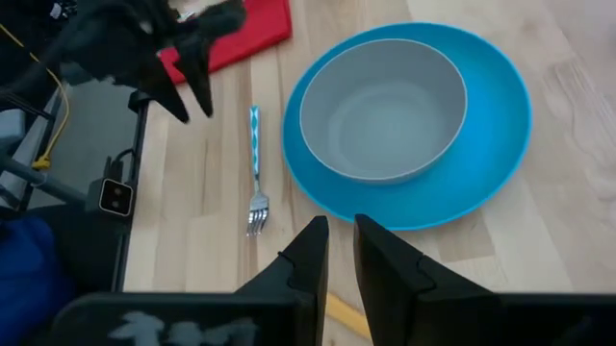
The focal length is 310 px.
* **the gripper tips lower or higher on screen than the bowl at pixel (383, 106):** lower
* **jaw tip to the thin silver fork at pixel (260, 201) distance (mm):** 266
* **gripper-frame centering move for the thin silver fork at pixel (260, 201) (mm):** left: 69, down: 102
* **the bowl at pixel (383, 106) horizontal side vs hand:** right
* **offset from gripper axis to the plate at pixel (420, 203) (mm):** right: 96, down: 76
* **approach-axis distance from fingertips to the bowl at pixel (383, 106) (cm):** 27
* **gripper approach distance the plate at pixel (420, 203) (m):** 0.18
